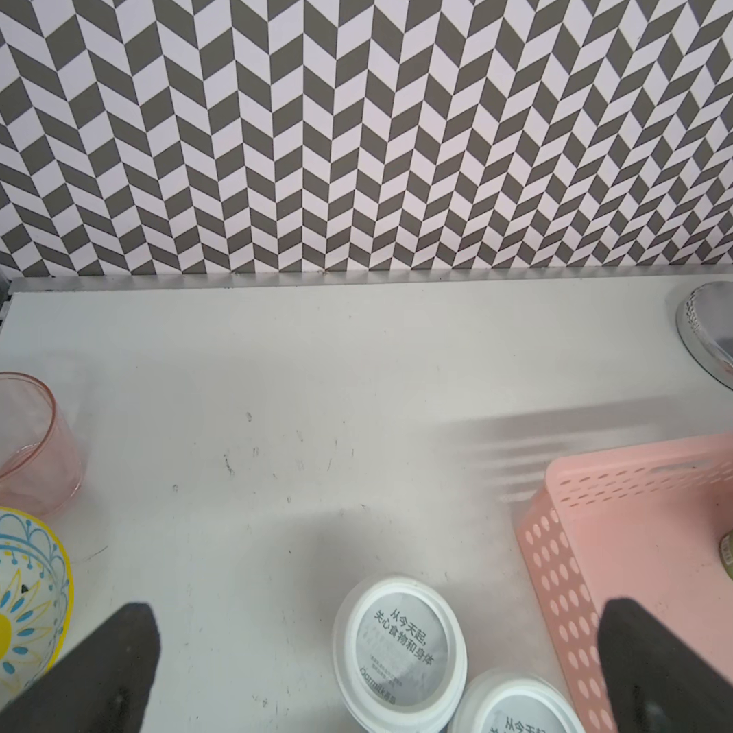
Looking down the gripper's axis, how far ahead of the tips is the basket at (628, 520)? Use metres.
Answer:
approximately 0.21 m
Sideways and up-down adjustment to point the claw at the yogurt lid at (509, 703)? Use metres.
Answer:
right 0.08 m, down 0.17 m
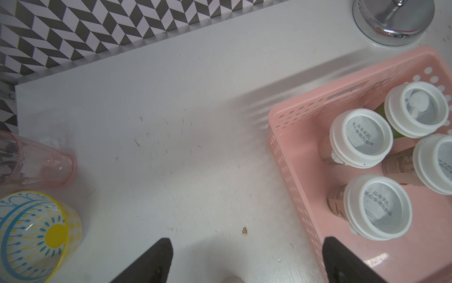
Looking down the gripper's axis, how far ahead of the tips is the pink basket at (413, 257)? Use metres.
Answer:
approximately 0.08 m
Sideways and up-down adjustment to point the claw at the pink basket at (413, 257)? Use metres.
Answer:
right 0.27 m, down 0.16 m
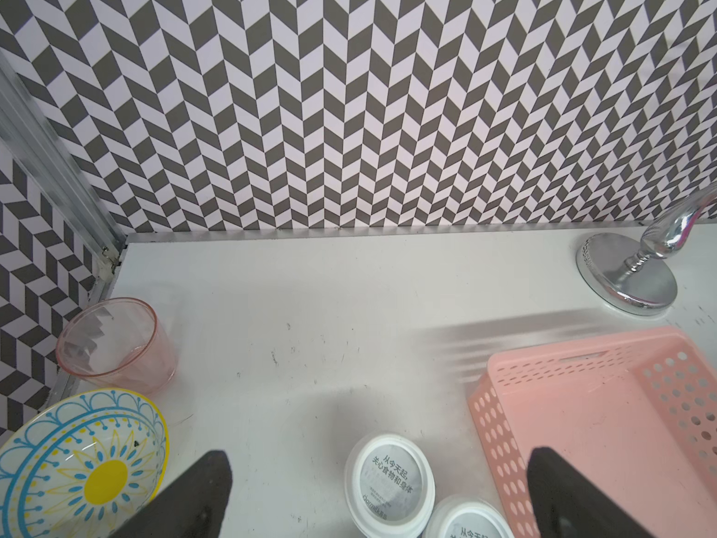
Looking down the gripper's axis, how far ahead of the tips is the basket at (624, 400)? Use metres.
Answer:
approximately 0.21 m
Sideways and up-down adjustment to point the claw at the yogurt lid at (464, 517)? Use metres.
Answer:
right 0.08 m, down 0.17 m
